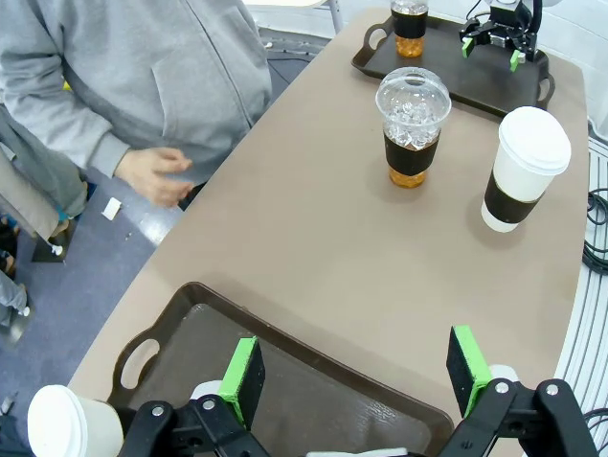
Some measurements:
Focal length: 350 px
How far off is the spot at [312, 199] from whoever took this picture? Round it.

Around 51 cm

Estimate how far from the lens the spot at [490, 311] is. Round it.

Around 38 cm

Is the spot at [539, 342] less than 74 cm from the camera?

Yes

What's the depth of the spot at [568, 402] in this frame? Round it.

Around 7 cm

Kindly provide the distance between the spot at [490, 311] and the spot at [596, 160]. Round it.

Around 52 cm

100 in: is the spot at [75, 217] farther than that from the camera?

No

